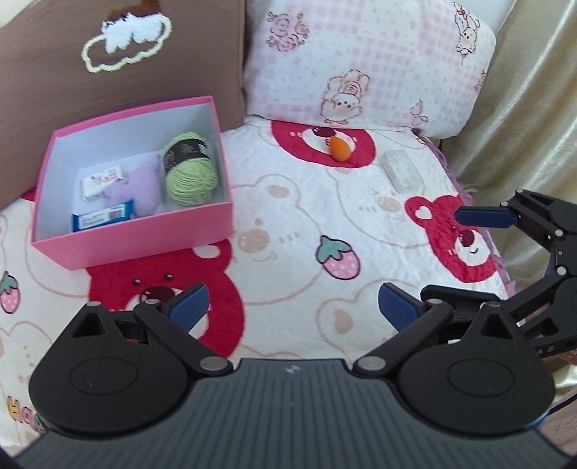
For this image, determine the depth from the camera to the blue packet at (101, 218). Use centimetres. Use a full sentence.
The camera is separated from the blue packet at (101, 218) by 32.9 centimetres.

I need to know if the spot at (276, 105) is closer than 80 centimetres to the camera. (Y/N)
Y

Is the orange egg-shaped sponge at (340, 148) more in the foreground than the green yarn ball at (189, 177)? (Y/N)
N

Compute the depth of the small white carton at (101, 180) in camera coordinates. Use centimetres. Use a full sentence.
The camera sees the small white carton at (101, 180) at a depth of 36.4 centimetres.

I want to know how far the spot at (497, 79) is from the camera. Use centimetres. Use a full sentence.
In this image, the depth of the spot at (497, 79) is roughly 56.1 centimetres.

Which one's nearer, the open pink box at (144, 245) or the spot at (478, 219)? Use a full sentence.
Out of the open pink box at (144, 245) and the spot at (478, 219), closest to the camera is the spot at (478, 219).

